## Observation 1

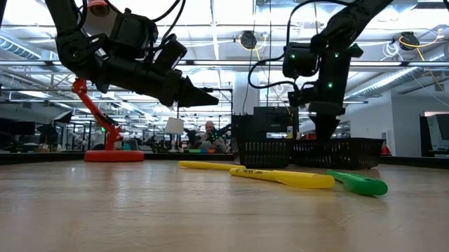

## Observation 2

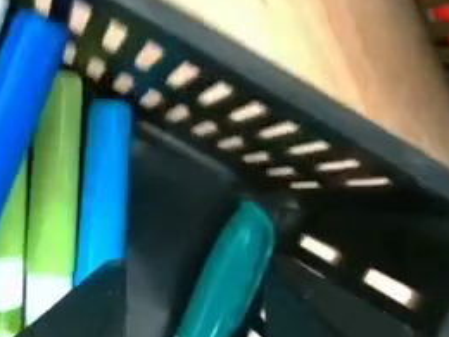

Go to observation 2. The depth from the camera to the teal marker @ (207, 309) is 12.9 cm.
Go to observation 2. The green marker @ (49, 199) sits 11.2 cm from the camera.
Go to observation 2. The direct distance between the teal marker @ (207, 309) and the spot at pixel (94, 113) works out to 5.2 cm.
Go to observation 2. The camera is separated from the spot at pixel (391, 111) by 15.1 cm.
